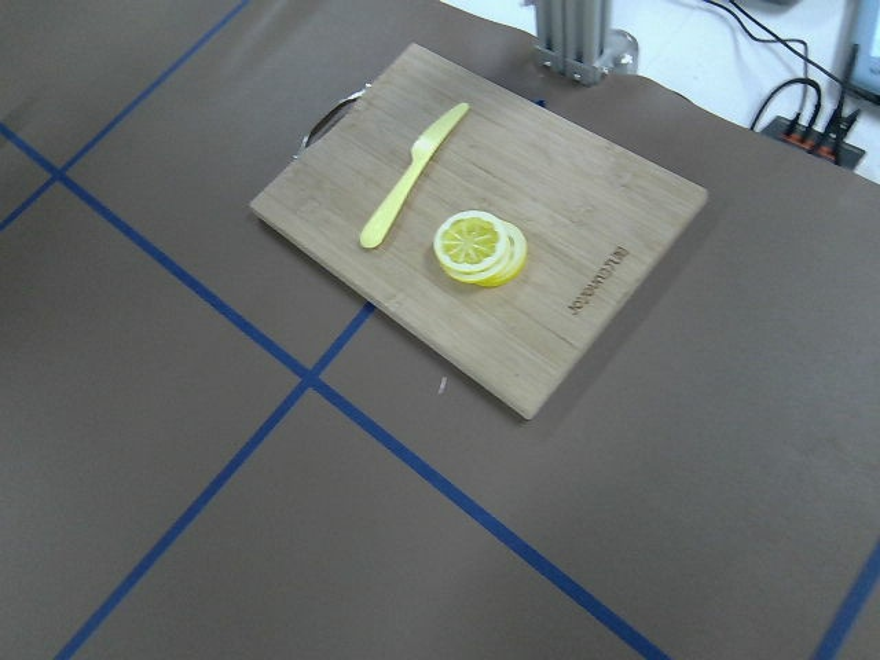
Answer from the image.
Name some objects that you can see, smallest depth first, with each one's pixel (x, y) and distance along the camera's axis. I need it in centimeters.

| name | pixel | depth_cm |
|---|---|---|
| yellow lemon slice | [473, 246] | 51.0 |
| wooden cutting board | [596, 216] | 52.3 |
| yellow plastic knife | [377, 227] | 55.0 |

